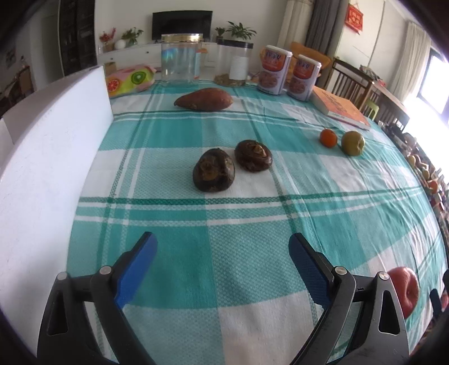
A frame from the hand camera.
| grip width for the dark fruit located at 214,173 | 39 millimeters |
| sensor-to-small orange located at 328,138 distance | 250 millimeters |
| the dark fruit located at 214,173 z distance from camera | 160 millimeters |
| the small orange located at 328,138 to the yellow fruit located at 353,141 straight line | 53 millimeters |
